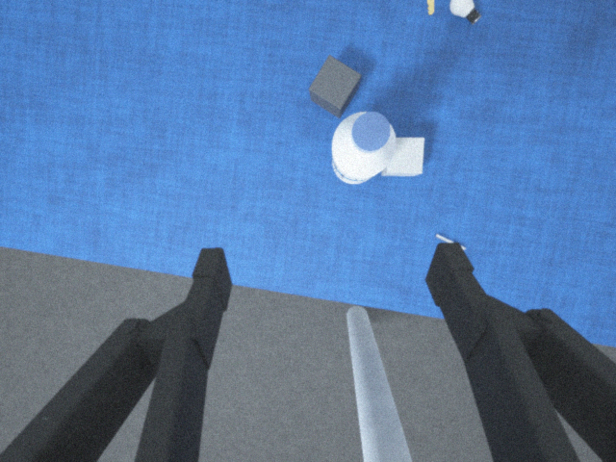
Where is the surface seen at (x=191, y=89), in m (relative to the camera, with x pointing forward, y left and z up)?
(0.430, 0.164, 0.198)

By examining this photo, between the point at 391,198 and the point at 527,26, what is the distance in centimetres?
27.1

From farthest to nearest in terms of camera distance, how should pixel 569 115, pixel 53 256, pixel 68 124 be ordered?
pixel 53 256 → pixel 68 124 → pixel 569 115

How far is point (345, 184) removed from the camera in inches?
16.72

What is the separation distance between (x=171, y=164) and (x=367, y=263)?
0.314m

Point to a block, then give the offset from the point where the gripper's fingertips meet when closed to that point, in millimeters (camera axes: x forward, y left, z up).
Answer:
(406, 158), offset (245, -111, 103)

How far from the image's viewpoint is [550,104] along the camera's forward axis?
39.4cm

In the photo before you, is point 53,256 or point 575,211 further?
point 53,256

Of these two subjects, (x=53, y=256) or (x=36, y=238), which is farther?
(x=53, y=256)

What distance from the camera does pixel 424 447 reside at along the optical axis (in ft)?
4.510

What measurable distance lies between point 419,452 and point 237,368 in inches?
35.60

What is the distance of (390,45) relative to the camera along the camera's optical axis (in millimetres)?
403

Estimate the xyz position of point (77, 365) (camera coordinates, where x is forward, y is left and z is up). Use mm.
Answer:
(1478, 1111, -647)

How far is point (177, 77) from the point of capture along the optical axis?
1.409ft

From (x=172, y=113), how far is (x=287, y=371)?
125.5 centimetres

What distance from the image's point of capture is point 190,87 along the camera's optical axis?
1.408ft

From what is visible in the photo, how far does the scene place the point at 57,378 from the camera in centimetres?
149.4

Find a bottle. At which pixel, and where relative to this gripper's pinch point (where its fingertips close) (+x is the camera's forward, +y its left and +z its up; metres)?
(365, 141), offset (0.113, -0.036, 0.085)

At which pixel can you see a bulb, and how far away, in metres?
(465, 10), 0.374 metres

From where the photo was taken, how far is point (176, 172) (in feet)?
1.452
